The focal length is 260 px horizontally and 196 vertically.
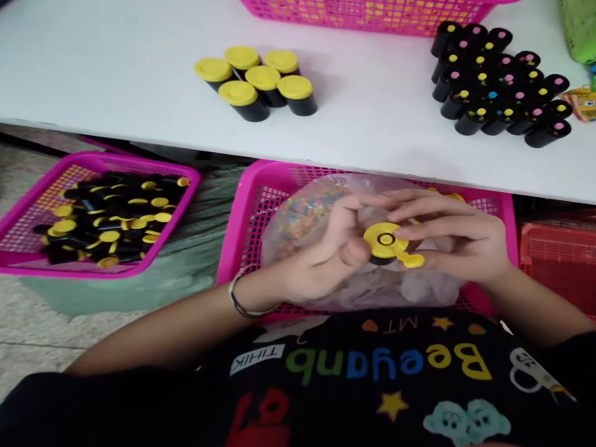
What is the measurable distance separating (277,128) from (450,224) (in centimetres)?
23.2

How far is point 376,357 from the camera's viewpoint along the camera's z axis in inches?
9.20

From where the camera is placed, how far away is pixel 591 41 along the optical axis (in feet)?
0.60

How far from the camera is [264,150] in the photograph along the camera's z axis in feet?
0.98

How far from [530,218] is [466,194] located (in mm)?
679

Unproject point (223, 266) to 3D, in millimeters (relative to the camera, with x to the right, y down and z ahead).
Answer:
(-75, 62, 352)

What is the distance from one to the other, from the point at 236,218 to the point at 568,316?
39.1 centimetres

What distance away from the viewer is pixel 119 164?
2.822ft

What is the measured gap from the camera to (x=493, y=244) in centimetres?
16.6

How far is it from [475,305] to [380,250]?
25.2 centimetres

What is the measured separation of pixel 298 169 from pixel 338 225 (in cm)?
19.8

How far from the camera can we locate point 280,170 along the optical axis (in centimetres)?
36.3

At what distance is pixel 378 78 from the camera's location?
27.7 cm

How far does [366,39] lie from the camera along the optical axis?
284 millimetres

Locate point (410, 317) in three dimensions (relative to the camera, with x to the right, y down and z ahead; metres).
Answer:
(0.111, 0.127, 0.260)

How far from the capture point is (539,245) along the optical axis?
80.9 centimetres

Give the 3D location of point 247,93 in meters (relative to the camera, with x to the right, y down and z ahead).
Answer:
(-0.047, -0.162, 0.261)
